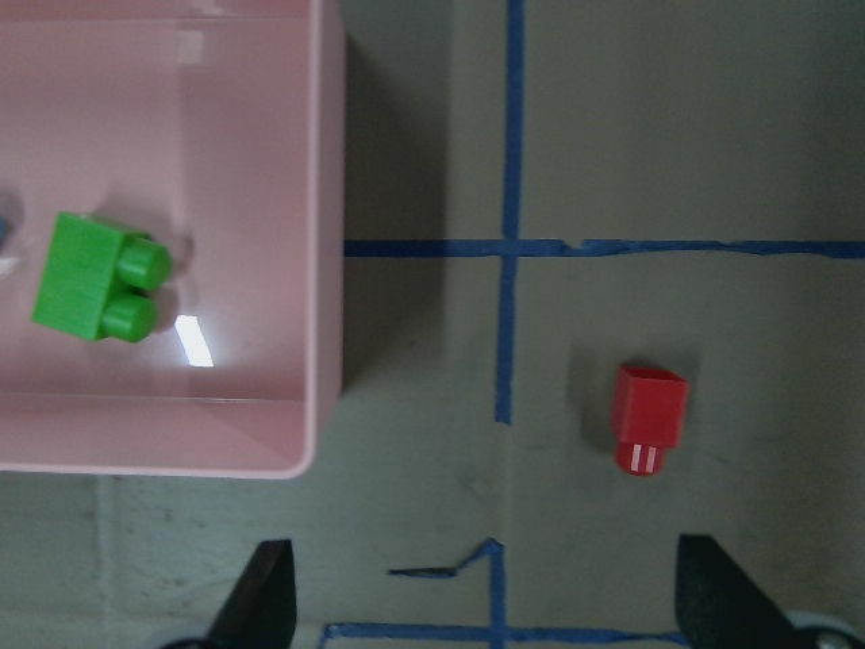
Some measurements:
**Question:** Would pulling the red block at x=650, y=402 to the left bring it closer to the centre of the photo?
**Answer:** Yes

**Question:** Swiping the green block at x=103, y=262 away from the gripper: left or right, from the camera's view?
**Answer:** Left

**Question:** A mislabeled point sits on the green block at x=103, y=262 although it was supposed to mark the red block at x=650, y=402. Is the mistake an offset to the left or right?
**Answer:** Left

